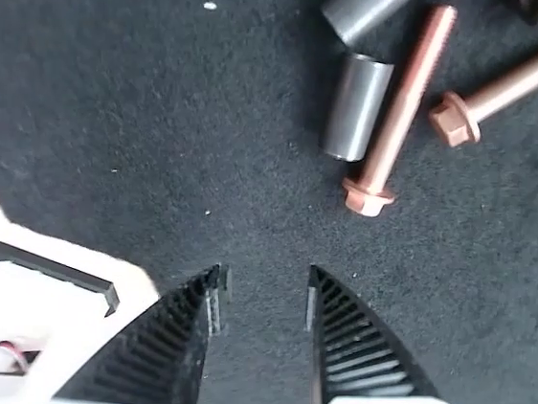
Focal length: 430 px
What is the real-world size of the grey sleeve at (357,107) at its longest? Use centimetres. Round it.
~4 centimetres
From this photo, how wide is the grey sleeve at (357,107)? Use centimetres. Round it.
~2 centimetres
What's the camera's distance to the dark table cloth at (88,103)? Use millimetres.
~180 millimetres
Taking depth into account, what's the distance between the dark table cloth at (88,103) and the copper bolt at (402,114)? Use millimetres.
~127 millimetres
